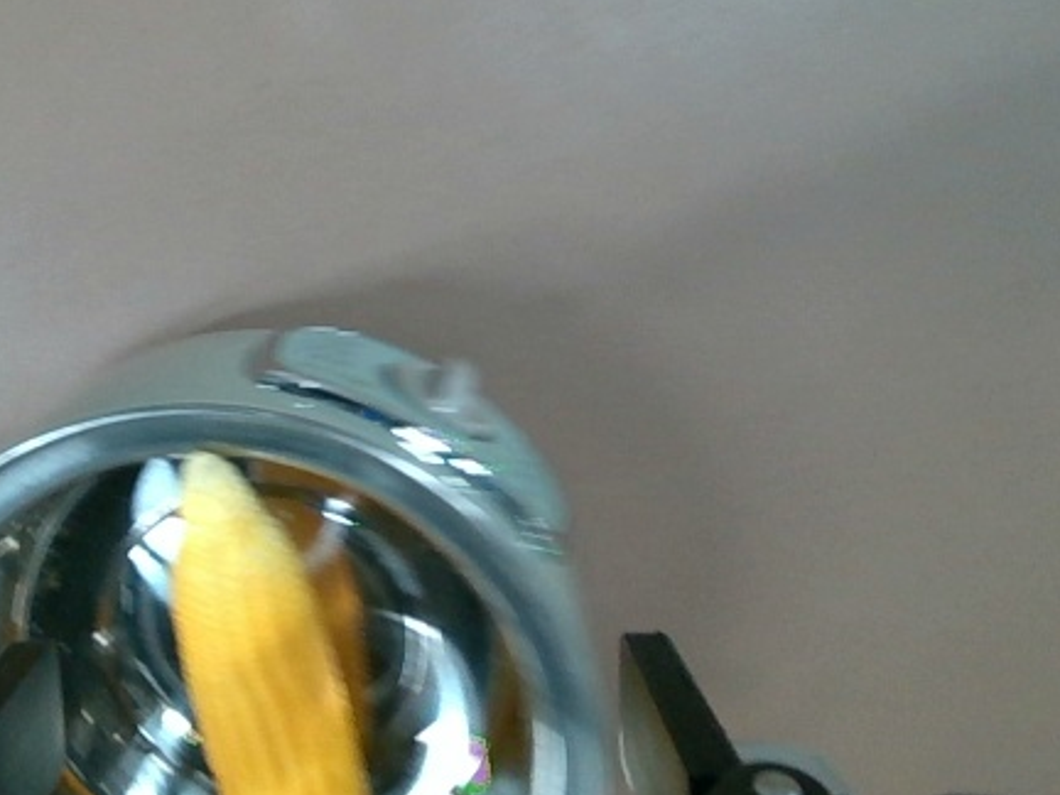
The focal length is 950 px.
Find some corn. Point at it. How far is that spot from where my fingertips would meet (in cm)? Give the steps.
Where the fingertips would meet: pixel (345, 648), depth ≈ 16.4 cm
Corn: pixel (268, 693), depth ≈ 29.8 cm
Ahead = object depth − fingertip depth = 29.8 − 16.4 = 13.4 cm
Right of the fingertips ≈ -3.3 cm
Down from the fingertips ≈ 6.3 cm
Distance = √(ahead² + right² + down²) = √(13.4² + (-3.3)² + 6.3²) = 15.2 cm
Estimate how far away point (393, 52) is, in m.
0.38
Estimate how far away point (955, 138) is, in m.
0.38
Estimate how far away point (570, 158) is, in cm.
38.3
